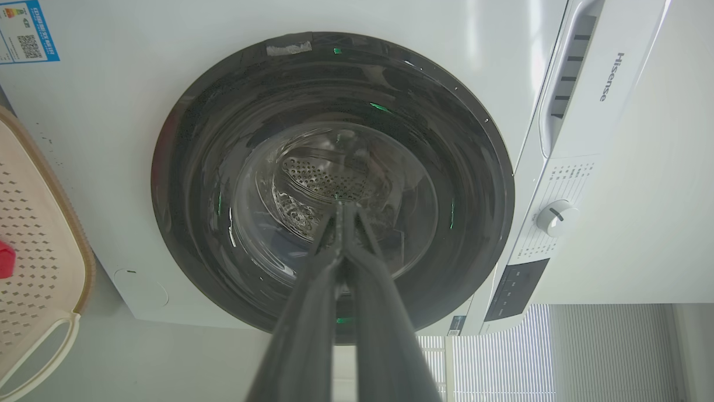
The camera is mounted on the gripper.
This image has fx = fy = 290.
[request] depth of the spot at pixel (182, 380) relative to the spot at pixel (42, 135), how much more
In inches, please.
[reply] 15.5
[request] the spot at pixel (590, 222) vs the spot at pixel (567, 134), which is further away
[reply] spot at pixel (590, 222)
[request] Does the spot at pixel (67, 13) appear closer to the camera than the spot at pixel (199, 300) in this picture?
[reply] Yes.
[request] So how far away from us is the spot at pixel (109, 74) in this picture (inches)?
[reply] 13.2
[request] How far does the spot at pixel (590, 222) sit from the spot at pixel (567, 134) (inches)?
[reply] 8.9
